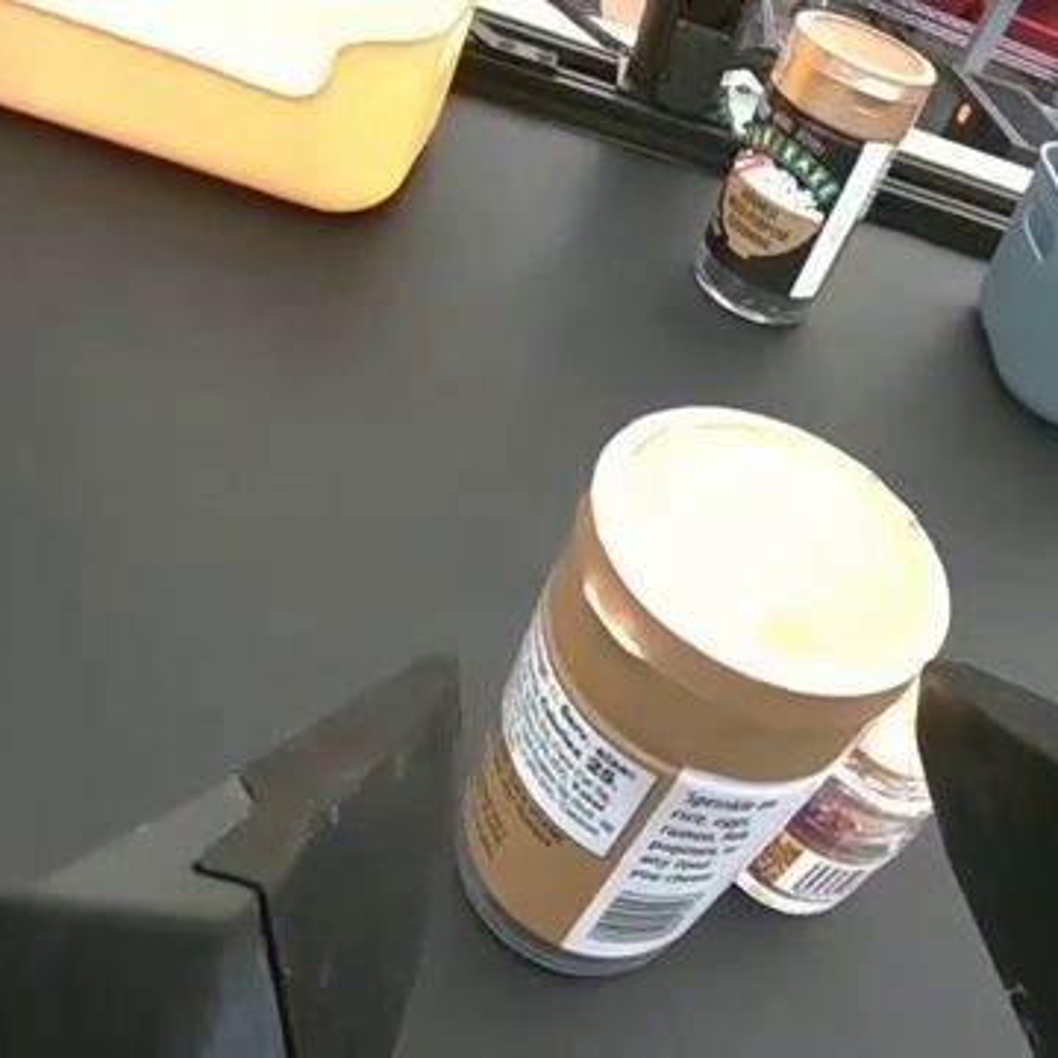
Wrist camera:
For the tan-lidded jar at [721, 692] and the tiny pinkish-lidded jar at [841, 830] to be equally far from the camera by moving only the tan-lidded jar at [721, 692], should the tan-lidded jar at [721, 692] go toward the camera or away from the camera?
Away from the camera

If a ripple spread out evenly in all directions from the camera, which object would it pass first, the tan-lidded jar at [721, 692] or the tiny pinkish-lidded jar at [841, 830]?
The tan-lidded jar

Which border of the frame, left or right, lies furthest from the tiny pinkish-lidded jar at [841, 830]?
Left

